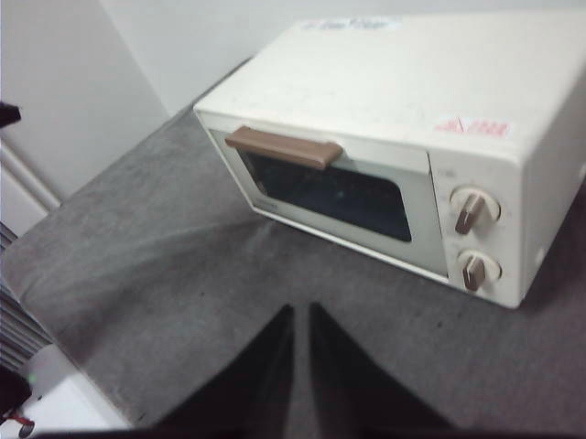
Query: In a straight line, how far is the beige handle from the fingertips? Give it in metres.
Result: 0.247 meters
